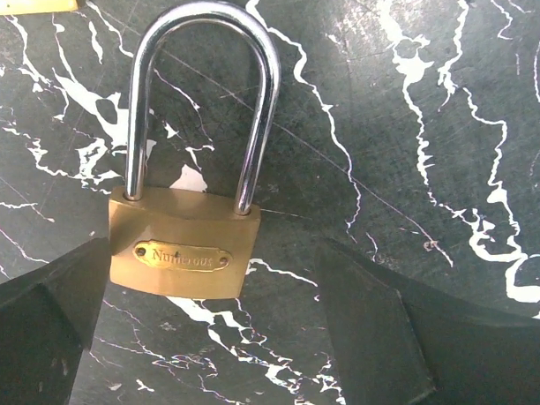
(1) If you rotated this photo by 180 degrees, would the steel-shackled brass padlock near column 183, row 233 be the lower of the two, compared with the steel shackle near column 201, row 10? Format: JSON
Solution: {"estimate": "no"}
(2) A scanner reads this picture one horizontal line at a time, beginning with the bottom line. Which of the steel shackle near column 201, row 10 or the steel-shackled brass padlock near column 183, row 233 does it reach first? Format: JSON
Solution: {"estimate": "the steel-shackled brass padlock"}
